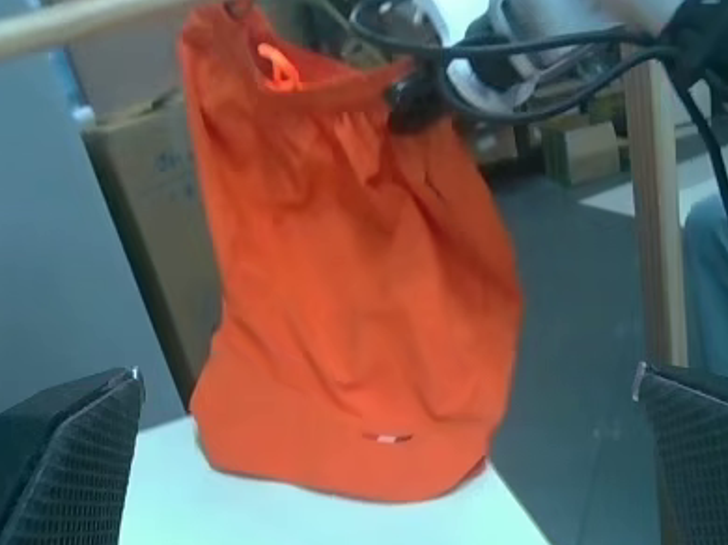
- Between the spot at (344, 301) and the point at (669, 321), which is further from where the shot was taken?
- The point at (669, 321).
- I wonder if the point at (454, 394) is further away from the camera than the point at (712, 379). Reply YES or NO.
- YES.
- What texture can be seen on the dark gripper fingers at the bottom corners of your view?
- Fine parallel ridges
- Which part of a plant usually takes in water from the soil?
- The roots
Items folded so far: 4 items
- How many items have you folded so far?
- 4 items
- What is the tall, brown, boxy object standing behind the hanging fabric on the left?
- It looks like a cardboard box.
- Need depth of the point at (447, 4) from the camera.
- 41.9 centimeters.
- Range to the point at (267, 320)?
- 52.5 centimeters.
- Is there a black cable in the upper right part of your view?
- Yes, a black cable loops across the upper right.
